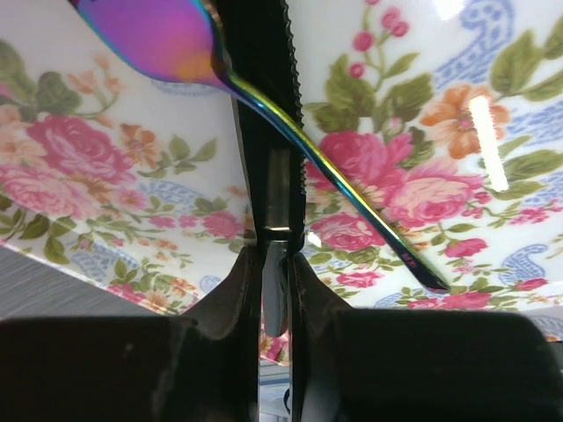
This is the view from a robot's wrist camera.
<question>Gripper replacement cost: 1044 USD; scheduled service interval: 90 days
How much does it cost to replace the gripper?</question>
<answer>Replacing the gripper costs 1044 USD.</answer>
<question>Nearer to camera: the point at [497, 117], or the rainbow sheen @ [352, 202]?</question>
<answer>the point at [497, 117]</answer>
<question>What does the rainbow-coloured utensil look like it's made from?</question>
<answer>Shiny, iridescent metal</answer>
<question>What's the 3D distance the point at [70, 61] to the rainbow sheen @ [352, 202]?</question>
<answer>92 millimetres</answer>
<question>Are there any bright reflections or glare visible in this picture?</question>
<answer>Yes, there are bright white glare spots on the glossy floral surface, including a streak on the right.</answer>
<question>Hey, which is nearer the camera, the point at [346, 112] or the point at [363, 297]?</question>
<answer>the point at [346, 112]</answer>
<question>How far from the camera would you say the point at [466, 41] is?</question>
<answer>76 millimetres</answer>
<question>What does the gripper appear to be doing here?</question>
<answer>Gripping a dark, serrated-edged utensil</answer>
